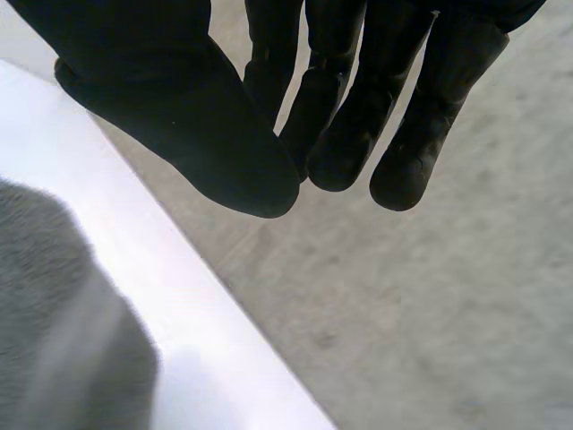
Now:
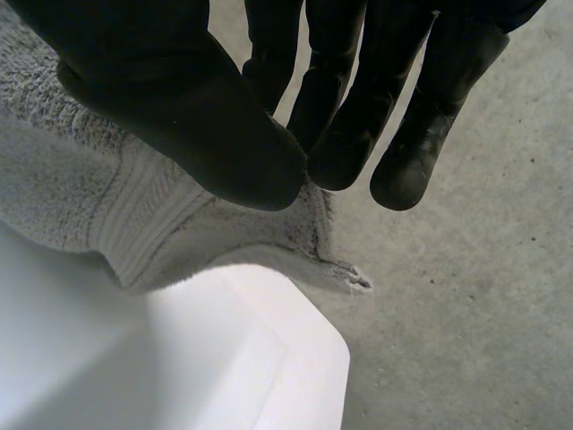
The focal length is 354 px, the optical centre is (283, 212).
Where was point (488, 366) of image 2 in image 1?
out of view
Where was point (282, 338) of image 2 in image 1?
out of view
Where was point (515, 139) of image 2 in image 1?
out of view
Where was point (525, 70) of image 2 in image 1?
out of view
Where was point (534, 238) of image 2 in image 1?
out of view
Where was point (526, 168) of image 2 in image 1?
out of view
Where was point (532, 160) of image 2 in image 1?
out of view
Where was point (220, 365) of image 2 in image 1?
out of view
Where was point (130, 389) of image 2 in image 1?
out of view
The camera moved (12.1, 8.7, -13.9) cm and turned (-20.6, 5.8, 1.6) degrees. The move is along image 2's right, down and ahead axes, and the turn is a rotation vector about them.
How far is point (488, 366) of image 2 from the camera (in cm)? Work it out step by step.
In image 1: out of view, so can't triangulate
Depth by eye: about 65.9 cm
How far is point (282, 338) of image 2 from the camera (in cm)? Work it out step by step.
In image 1: out of view, so can't triangulate
Depth by eye: about 58.5 cm
